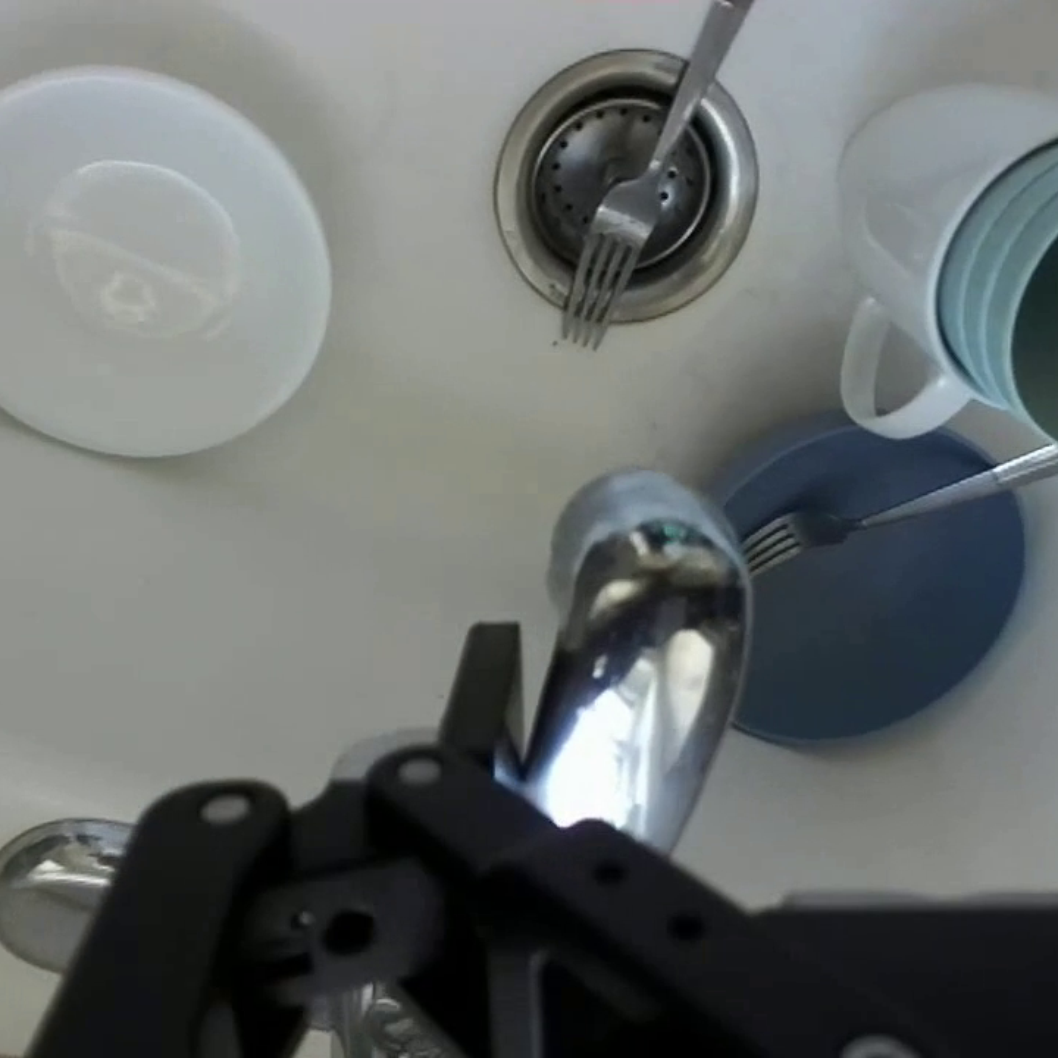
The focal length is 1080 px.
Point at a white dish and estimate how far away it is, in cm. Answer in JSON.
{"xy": [115, 229], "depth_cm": 38.6}
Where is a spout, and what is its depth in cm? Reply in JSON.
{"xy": [585, 754], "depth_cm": 14.6}
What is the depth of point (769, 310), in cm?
49.3
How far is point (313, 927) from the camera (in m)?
0.112
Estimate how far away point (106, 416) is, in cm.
40.3
